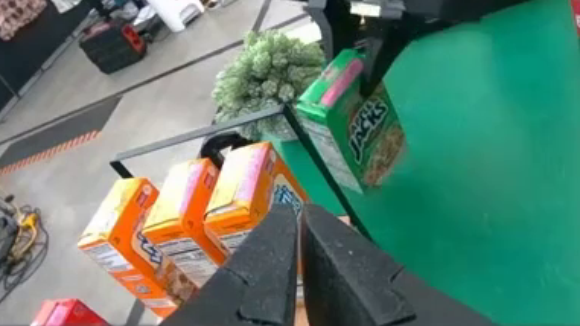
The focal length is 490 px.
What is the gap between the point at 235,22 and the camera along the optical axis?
358.0 centimetres

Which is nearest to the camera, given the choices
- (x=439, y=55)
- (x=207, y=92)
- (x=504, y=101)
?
(x=504, y=101)

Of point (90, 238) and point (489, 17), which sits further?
point (489, 17)

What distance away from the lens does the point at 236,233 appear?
351 millimetres

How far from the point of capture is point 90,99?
4.01m

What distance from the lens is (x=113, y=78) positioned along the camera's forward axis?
4094mm

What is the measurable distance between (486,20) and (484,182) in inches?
10.71

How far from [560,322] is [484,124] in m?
0.22

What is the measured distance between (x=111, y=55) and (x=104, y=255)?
402.4 centimetres

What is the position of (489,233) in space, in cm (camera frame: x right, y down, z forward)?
(16.6, 5.9, 42.9)

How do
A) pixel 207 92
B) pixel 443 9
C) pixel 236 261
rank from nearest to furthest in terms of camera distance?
pixel 236 261 → pixel 443 9 → pixel 207 92

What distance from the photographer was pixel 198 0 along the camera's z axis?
401.2cm

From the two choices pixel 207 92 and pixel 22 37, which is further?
pixel 22 37

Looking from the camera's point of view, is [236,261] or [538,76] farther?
[538,76]

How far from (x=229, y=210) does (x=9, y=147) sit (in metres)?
4.58

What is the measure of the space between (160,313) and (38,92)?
5.32 meters

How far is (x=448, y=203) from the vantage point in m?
0.47

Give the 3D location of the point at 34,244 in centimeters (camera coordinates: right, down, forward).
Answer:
(-145.6, 46.4, 271.5)

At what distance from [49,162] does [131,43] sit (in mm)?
1179

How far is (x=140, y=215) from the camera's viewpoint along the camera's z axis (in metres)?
0.43

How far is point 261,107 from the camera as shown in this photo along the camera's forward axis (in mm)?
586

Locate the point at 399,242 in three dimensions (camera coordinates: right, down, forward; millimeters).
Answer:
(99, 73, 466)

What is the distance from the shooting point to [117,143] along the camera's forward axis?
10.182 ft
